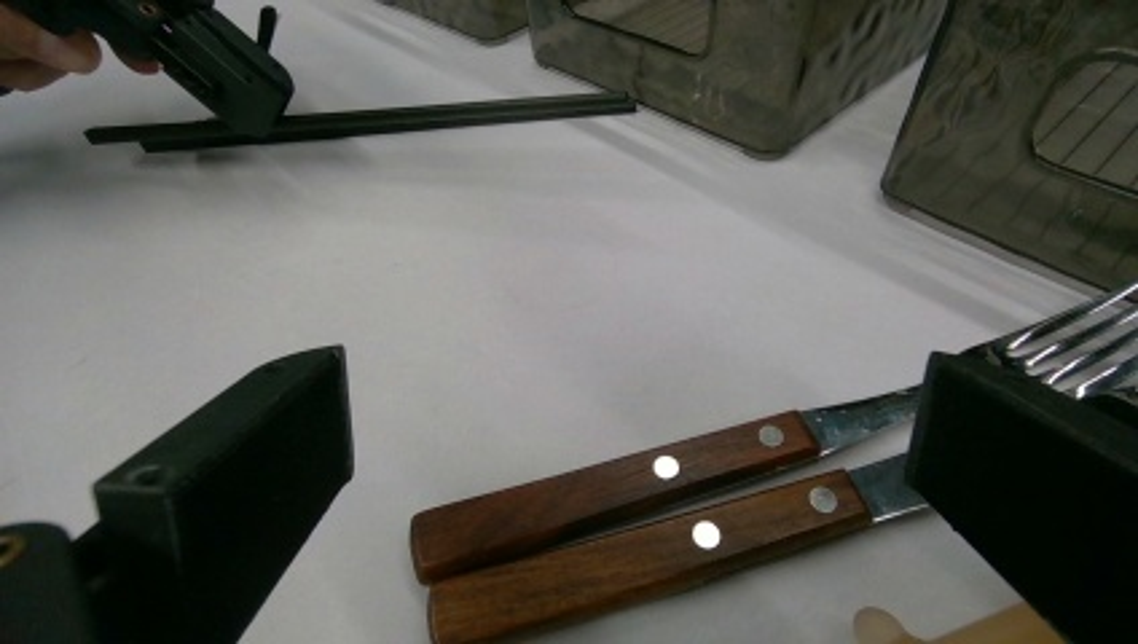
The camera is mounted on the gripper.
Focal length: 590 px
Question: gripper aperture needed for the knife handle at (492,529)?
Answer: Probably around 1.3 cm.

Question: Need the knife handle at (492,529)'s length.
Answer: around 9.6 cm

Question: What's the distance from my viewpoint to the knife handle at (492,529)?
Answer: I'd estimate 12.9 cm.

